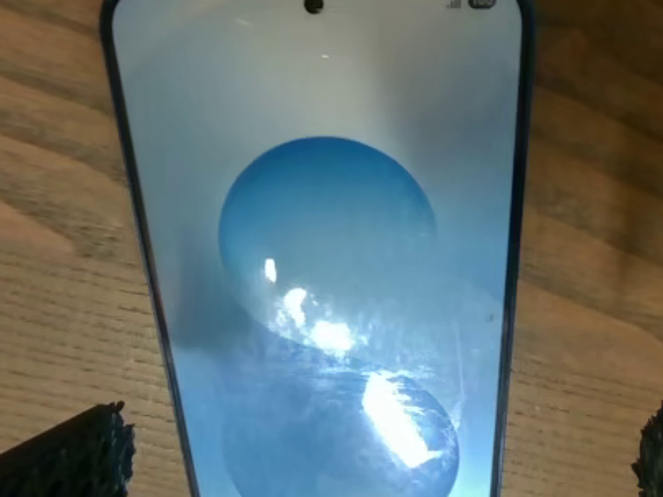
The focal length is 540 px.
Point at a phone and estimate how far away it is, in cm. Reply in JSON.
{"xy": [321, 91], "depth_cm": 9.5}
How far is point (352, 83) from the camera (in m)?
0.095
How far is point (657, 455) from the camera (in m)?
0.093
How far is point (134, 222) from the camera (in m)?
0.113
